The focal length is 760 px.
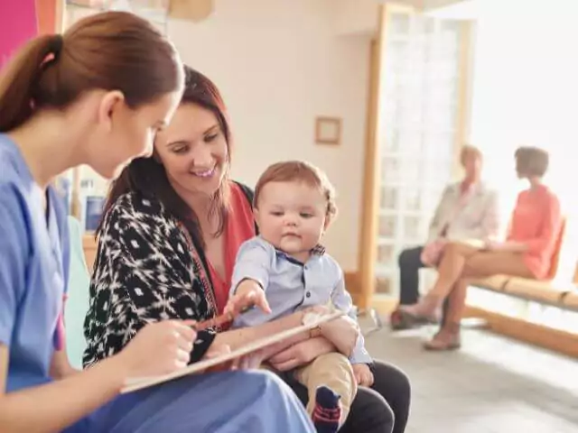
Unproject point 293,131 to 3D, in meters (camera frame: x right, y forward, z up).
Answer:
(0.04, 5.85, 0.66)

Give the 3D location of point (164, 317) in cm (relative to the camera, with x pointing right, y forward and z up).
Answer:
(-20, 120, -16)

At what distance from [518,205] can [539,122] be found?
1.06 metres

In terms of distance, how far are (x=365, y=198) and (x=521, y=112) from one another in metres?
1.31

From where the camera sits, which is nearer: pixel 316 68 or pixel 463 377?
pixel 463 377

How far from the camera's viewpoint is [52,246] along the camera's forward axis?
0.99 meters

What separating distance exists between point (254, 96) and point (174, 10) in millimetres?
911

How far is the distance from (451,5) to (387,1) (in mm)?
516

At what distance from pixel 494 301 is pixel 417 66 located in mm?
1711

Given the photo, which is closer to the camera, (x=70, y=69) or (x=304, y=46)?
(x=70, y=69)

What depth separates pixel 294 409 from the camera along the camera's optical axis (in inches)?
38.5

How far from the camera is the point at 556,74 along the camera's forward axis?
205 inches

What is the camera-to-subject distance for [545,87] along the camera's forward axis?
527 centimetres

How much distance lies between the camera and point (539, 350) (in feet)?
14.9

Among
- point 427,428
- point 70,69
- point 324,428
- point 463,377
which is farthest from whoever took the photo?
point 463,377

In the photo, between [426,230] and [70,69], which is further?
[426,230]

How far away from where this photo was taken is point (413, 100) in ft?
17.4

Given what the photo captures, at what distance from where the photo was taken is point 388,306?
5430 mm

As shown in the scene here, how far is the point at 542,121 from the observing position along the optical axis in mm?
5266

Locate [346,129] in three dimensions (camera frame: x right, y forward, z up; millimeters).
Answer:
(449, 5961, 682)

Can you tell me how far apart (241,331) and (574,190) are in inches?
163

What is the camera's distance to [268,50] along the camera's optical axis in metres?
5.74

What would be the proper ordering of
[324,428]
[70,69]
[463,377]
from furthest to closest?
[463,377], [324,428], [70,69]
